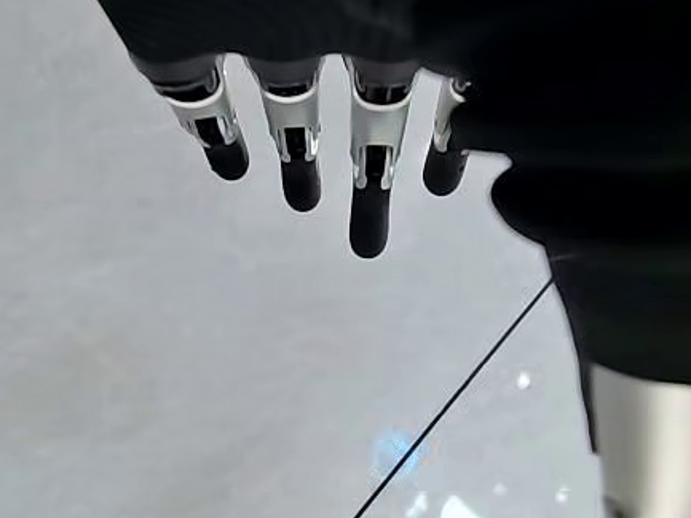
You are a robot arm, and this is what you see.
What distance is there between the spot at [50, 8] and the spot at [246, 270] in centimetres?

approx. 45.5 cm

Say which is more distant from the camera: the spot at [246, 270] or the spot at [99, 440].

the spot at [246, 270]

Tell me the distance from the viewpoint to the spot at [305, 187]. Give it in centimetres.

approx. 17.9 cm

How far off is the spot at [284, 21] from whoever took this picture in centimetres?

approx. 7.3 cm

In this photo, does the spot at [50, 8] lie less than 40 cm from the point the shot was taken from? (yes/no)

no

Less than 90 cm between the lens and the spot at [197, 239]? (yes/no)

yes

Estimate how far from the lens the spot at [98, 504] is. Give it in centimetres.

approx. 47.5 cm

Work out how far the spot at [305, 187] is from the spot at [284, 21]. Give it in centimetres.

approx. 10.7 cm

